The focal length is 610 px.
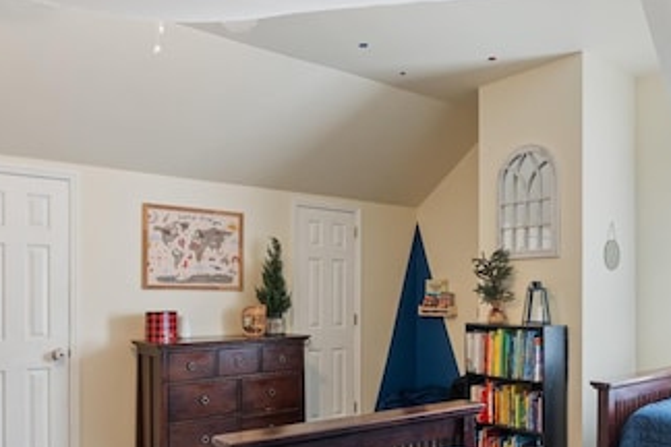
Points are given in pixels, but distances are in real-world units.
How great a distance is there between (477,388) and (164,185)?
107 inches

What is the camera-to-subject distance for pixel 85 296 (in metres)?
4.29

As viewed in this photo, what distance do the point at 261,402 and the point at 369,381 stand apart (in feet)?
4.77

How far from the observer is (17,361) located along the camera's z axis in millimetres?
3984

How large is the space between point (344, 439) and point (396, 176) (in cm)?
376

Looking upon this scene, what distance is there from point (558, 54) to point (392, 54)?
1.06 metres

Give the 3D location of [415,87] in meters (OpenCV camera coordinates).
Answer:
(0.61, -1.00, 4.80)

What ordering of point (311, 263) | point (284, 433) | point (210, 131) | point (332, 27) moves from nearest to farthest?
point (284, 433), point (332, 27), point (210, 131), point (311, 263)

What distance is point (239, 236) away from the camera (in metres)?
5.03

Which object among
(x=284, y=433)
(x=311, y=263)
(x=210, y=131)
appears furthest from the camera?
(x=311, y=263)

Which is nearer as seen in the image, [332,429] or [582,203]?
[332,429]

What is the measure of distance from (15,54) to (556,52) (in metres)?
3.21

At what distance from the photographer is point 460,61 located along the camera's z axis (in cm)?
418

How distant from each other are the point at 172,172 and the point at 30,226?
1.06m

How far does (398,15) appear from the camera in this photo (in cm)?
351

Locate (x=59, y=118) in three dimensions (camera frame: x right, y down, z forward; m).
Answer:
(-1.73, -0.63, 4.04)

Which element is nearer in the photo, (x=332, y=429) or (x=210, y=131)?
(x=332, y=429)

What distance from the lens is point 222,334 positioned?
484 cm

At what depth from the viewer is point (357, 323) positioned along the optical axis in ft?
18.4

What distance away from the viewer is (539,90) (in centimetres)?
425

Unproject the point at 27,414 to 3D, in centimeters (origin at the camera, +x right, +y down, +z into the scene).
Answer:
(-201, 126, 396)

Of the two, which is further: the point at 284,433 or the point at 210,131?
the point at 210,131

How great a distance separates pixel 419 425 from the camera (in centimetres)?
235
